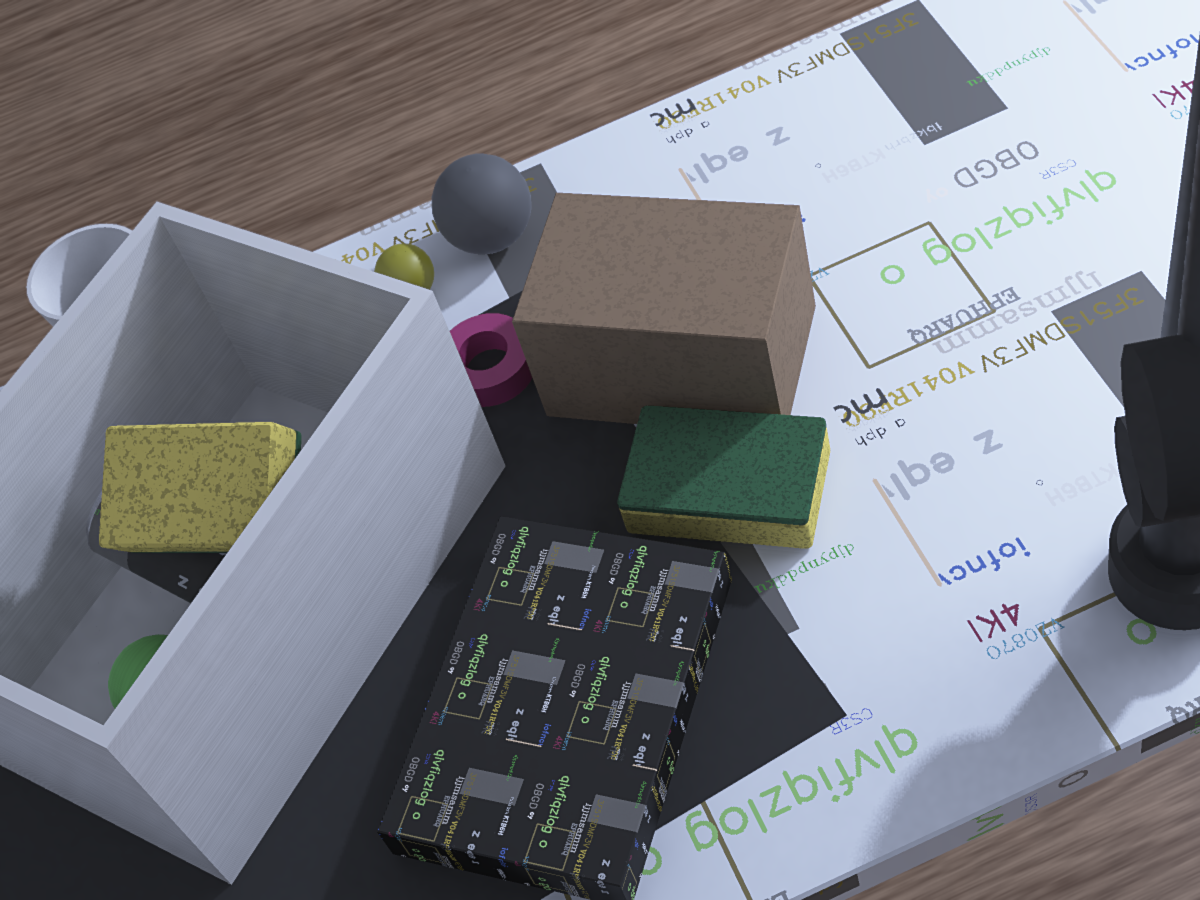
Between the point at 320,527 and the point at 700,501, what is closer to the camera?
the point at 320,527

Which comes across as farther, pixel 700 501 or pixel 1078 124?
pixel 1078 124

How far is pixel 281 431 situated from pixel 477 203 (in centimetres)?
26.5

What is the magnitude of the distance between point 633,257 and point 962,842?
1.258ft

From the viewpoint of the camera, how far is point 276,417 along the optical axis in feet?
3.965

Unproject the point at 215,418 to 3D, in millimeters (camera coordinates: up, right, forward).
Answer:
(20, -248, 1200)

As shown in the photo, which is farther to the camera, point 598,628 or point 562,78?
point 562,78

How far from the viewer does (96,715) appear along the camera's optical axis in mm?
1103

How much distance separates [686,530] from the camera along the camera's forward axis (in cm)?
108.7

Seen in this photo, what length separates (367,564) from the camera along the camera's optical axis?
1046 millimetres

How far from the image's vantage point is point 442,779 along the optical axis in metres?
1.001

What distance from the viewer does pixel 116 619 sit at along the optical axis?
1140mm

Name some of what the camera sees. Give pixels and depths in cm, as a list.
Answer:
- box [666, 306]: 107.6 cm

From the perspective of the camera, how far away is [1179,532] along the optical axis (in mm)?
949

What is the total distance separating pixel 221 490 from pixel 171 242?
0.187 meters

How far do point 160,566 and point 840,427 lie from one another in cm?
40.7

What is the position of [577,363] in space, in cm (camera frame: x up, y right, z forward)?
(5.2, -1.3, 111.2)

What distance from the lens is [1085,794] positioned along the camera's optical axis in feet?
5.467
